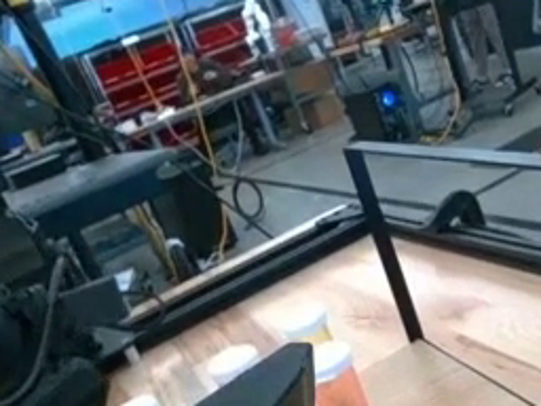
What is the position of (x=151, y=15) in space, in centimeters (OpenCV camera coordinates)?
(-70.2, -113.8, 437.5)

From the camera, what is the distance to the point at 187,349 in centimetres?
71.3

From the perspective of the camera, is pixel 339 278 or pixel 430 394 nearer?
pixel 430 394

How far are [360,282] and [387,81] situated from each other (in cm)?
314.3

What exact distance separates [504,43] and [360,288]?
3552 millimetres

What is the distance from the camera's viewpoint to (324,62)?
4315mm

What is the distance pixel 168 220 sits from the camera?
1.284m

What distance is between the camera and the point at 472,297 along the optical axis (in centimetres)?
56.5

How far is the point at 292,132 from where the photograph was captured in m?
4.433

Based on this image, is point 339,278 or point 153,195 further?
point 153,195

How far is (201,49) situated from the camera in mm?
4256

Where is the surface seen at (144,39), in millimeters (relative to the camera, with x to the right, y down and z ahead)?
(-698, -936, 4112)

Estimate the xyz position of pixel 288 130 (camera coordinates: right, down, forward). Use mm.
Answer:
(135, -467, 4434)

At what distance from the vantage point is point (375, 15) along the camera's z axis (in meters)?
4.229

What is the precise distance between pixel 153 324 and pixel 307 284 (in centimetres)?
17.1

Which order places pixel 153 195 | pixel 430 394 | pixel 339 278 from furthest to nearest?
pixel 153 195
pixel 339 278
pixel 430 394

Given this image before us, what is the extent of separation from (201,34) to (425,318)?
3.894 m

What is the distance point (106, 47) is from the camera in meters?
4.088

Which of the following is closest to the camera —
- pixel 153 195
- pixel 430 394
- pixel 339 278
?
pixel 430 394

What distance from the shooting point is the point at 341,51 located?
13.400 ft

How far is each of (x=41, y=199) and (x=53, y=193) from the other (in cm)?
2.3

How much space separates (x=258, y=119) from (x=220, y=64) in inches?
15.57
